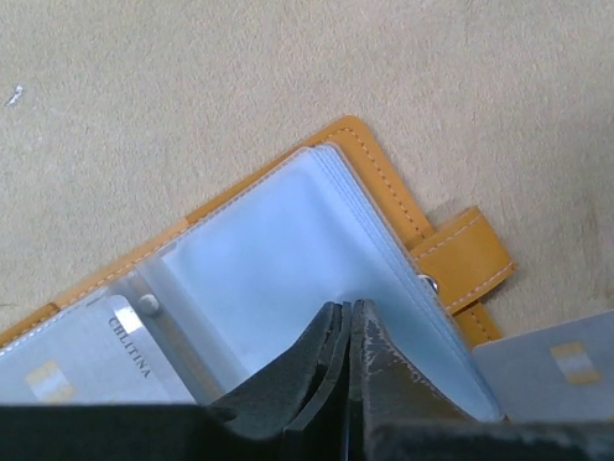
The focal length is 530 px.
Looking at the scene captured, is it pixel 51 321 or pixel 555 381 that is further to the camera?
pixel 51 321

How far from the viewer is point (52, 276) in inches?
6.38

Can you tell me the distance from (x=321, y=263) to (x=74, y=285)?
0.232 feet

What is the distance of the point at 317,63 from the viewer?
0.523ft

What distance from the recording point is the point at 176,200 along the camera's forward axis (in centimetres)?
16.1

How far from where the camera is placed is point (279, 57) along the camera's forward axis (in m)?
0.160

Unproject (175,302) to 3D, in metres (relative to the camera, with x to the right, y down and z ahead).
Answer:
(-0.036, 0.020, 0.155)

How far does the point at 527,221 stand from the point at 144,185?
115 millimetres

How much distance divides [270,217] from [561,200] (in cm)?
8.8

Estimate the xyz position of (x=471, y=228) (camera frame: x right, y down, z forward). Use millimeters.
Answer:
(49, -1, 154)

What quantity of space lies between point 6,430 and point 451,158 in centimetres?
14.1

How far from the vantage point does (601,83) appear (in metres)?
0.155

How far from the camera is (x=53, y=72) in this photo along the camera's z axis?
16.3 cm

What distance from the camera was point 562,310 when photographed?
15.4 centimetres

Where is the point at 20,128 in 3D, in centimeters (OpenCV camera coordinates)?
(-8.1, -2.9, 16.3)

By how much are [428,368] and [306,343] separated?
0.058 metres

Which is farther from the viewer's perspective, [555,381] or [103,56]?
[103,56]

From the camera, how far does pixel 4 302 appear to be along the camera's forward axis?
163mm

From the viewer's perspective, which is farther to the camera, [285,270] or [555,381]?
[285,270]

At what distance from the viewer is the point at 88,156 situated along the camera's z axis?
6.39 inches

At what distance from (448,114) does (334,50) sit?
0.039 meters
